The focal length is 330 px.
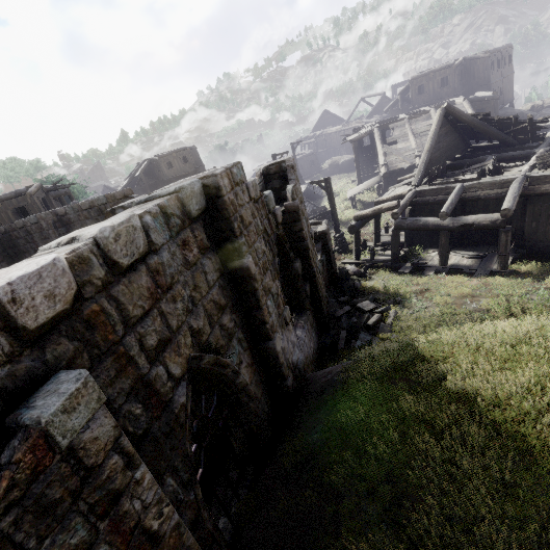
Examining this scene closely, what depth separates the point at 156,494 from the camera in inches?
105

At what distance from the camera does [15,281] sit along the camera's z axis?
2117 millimetres

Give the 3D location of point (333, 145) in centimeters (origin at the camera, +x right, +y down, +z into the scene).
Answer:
(995, -2243, 5971)

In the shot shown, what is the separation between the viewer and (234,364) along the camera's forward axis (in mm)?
5123

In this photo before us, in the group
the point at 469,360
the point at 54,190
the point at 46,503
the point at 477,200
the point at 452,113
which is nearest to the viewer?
the point at 46,503

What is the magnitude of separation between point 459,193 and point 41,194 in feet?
91.4

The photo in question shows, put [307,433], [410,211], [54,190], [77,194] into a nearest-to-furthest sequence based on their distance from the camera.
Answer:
[307,433] → [410,211] → [54,190] → [77,194]

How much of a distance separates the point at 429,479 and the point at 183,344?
3.16m

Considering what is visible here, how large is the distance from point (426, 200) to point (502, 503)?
54.0ft

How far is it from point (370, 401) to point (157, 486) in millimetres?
3398

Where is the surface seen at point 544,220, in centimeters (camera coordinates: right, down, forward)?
(1131, -224, 1473)

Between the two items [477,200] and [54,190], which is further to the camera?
[54,190]

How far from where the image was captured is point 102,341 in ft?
9.24

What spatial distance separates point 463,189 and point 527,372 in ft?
46.3

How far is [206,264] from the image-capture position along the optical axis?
4817 millimetres

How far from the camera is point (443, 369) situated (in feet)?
16.3

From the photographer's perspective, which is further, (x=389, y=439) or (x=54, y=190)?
(x=54, y=190)

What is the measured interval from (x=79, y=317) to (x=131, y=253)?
2.82ft

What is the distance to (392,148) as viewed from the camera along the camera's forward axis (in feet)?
95.8

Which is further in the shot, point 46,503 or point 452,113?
point 452,113

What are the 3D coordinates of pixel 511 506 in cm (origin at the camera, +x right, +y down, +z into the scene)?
(215, 212, 303)

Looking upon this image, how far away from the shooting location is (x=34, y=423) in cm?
187

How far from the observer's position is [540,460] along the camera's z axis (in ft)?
10.9
